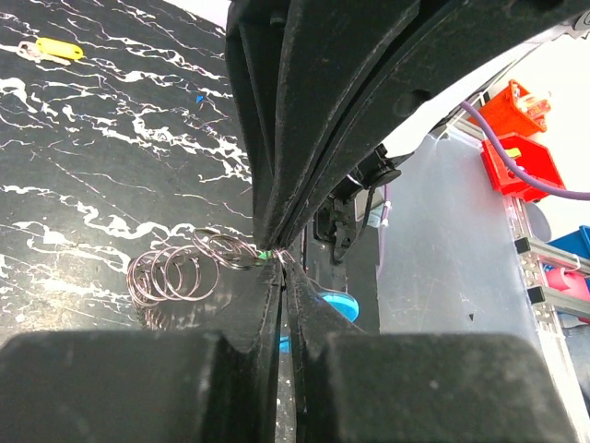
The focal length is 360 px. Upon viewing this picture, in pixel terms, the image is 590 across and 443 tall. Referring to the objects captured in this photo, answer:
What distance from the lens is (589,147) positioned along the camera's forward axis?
2064 mm

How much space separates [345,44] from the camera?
0.238 feet

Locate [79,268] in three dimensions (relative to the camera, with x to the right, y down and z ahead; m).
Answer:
(-0.209, 0.044, 0.358)

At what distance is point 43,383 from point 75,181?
421mm

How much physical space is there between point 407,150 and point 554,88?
261.7 centimetres

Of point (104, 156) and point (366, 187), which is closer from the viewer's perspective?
point (104, 156)

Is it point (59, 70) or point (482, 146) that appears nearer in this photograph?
point (59, 70)

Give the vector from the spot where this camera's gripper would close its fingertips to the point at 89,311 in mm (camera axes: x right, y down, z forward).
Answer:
(-191, 66, 198)

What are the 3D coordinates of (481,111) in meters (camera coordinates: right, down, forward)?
(1.334, -0.780, 2.467)

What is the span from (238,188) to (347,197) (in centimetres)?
16.9

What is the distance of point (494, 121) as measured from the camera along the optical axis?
2324 mm

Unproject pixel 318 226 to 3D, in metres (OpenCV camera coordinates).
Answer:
(0.043, 0.003, 0.519)

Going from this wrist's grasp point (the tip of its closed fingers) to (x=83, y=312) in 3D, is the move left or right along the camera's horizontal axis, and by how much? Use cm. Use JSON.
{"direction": "left", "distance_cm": 19.5}

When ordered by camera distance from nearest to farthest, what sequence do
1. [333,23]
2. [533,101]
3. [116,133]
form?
[333,23] → [116,133] → [533,101]

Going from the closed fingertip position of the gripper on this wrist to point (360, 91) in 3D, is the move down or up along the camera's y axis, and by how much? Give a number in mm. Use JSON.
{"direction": "up", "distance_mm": 50}

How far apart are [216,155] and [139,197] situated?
12.3cm

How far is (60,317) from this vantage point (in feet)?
1.096

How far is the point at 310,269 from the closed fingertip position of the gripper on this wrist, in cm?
34.6

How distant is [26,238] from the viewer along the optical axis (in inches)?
13.65

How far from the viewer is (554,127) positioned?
7.448 feet

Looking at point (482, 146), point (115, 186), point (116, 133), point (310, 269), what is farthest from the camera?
point (482, 146)

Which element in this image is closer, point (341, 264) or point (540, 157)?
point (341, 264)

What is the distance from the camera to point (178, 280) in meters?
0.404

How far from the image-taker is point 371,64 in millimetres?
78

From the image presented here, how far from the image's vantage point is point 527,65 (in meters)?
2.550

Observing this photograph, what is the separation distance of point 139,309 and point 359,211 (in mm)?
353

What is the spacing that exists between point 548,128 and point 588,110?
21.8 cm
